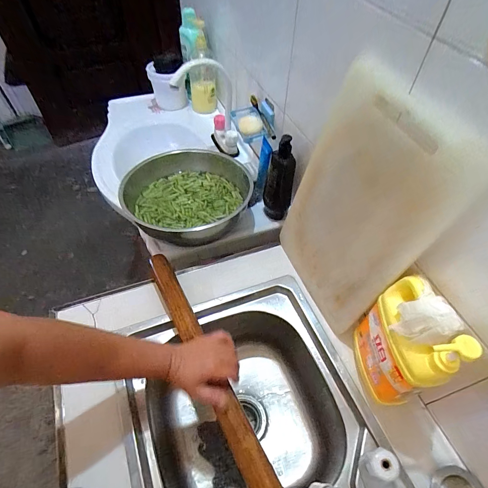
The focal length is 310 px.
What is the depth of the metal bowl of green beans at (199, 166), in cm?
75.8
